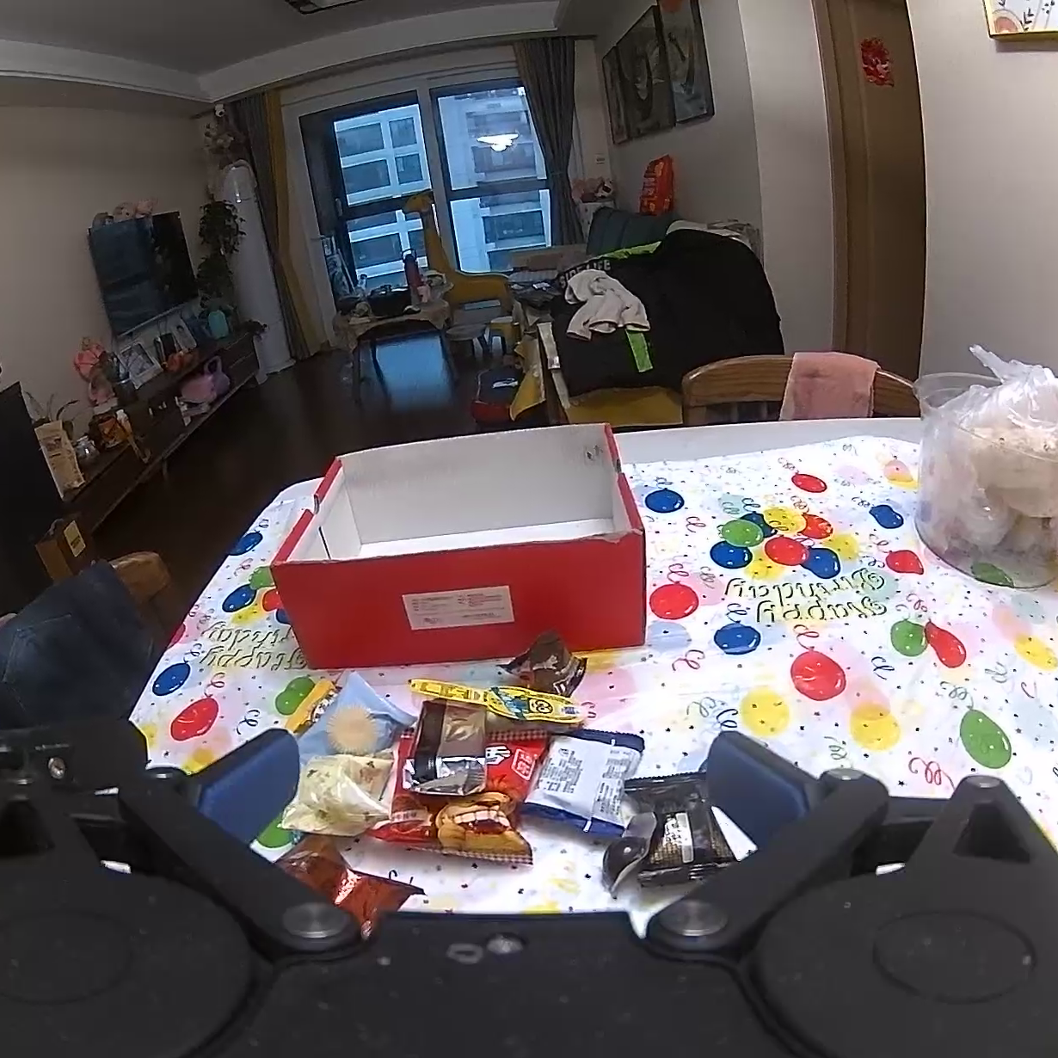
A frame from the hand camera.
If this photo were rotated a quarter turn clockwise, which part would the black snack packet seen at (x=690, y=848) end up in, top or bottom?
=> Bottom.
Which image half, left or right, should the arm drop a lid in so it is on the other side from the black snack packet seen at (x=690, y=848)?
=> Left.
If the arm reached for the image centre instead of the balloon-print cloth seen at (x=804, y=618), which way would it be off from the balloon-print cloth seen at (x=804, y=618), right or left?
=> Left.
